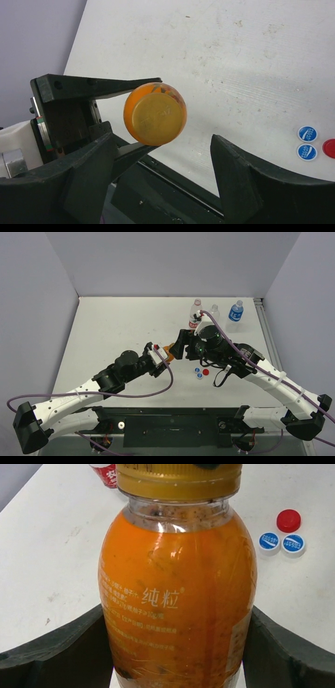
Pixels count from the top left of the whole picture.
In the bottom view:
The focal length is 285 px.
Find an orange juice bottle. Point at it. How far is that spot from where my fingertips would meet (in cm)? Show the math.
Where the fingertips would meet: pixel (179, 605), depth ≈ 14.9 cm
Orange juice bottle: pixel (175, 609), depth ≈ 8.6 cm
Forward = object depth - fingertip depth = 8.6 - 14.9 = -6.3 cm
Right of the fingertips ≈ 0.1 cm
Down from the fingertips ≈ -0.6 cm
Total distance = √(forward² + right² + down²) = √((-6.3)² + 0.1² + (-0.6)²) = 6.3 cm
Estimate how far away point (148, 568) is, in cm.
8.3
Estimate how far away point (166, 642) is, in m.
0.093
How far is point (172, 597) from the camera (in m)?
0.085
